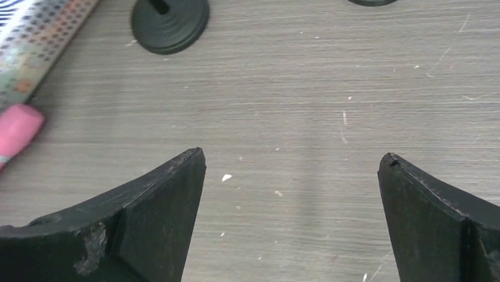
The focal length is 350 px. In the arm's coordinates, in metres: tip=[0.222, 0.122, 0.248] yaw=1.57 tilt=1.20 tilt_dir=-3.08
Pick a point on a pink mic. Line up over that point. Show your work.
Pink mic: pixel (13, 129)
Spot straight below the gripper: (329, 205)
Error right in the image ≈ -0.382 m
Error up in the image ≈ 0.091 m
Image right, in the arm's axes = (cos(yaw), sin(yaw)) = (cos(1.57), sin(1.57)) = (0.001, 1.000)
Image up, in the arm's axes = (-sin(yaw), cos(yaw)) = (-1.000, 0.001)
Move = error right × image right + error up × image up = -0.382 × (0.001, 1.000) + 0.091 × (-1.000, 0.001) = (-0.091, -0.382) m
New position = tip + move = (0.222, 0.122) + (-0.091, -0.382) = (0.131, -0.260) m
Distance to move = √((-0.091)² + (-0.382)²) = 0.393 m
Lined up to begin with (within 0.02 m)? 0.393 ≥ 0.02, so no
